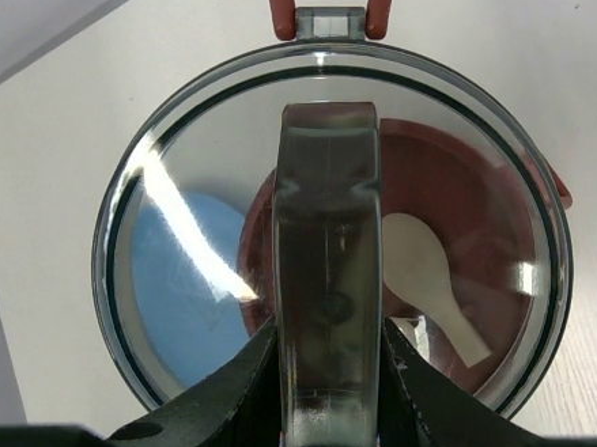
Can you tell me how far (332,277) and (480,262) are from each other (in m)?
0.096

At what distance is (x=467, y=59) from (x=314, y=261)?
31.9 centimetres

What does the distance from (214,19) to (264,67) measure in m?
0.359

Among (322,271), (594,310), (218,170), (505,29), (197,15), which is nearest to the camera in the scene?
(322,271)

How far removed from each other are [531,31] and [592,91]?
5.8cm

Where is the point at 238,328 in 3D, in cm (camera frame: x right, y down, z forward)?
(-1.9, 3.4, 17.2)

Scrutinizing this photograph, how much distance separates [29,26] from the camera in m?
0.564

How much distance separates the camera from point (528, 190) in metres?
0.163

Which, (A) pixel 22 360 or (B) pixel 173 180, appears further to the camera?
(A) pixel 22 360

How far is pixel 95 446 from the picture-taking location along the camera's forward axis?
0.036 metres

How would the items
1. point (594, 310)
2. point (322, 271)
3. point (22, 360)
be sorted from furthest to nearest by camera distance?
point (22, 360), point (594, 310), point (322, 271)

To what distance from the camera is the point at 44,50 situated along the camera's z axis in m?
0.601

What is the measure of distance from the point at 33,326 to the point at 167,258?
543 mm

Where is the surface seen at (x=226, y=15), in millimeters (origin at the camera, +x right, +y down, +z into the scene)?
(-62, -180, 476)

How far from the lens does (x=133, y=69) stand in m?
0.532

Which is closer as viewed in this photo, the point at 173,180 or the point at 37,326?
the point at 173,180

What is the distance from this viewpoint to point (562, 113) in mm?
344

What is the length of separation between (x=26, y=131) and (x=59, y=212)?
0.335ft

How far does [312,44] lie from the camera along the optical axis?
6.08 inches

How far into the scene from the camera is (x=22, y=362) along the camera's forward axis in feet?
2.118

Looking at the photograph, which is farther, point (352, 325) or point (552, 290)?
point (552, 290)

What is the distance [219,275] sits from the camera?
17.1 cm

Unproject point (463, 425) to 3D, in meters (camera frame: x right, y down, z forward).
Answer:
(0.024, 0.029, 0.073)
